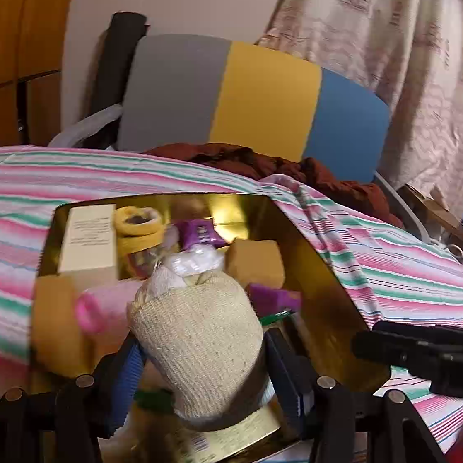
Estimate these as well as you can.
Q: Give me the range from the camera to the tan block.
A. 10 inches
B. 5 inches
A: A
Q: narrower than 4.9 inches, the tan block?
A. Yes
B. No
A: A
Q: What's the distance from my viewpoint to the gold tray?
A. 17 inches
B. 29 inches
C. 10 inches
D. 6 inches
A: C
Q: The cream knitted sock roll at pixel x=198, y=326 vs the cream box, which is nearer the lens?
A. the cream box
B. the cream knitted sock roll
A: B
